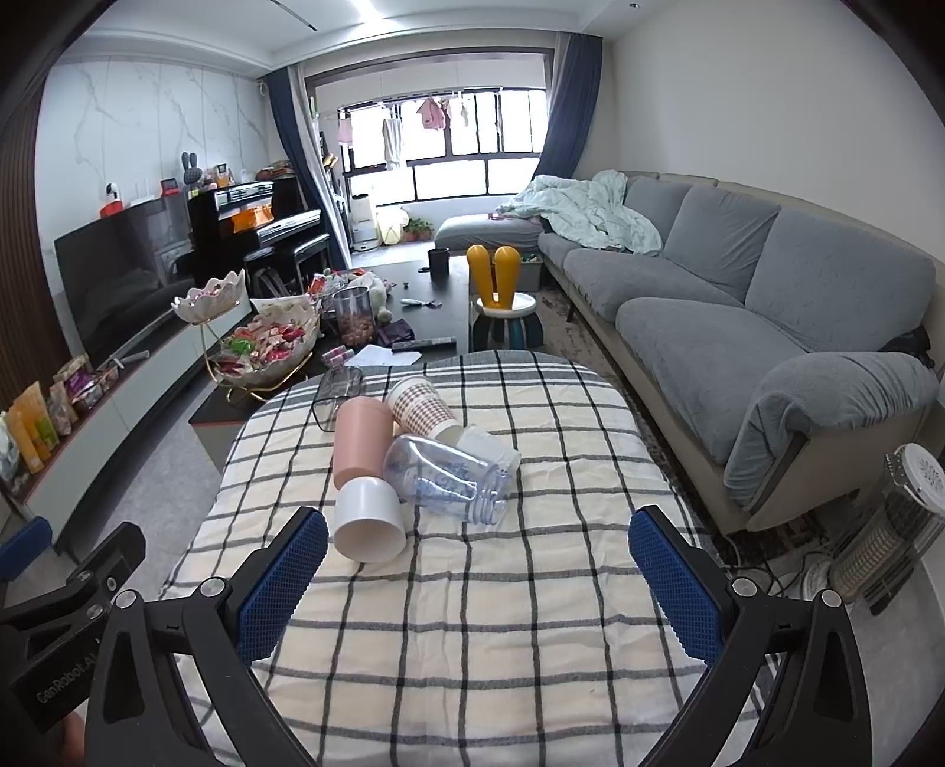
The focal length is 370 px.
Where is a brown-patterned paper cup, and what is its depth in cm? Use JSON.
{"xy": [414, 403], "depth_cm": 43.5}
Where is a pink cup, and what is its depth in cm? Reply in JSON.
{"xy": [365, 422], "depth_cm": 40.5}
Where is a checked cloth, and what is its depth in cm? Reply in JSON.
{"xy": [517, 643], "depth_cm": 25.4}
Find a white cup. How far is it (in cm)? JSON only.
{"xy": [369, 520], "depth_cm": 29.4}
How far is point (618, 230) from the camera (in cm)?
179.6
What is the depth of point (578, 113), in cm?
240.5
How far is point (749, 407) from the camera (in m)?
0.498
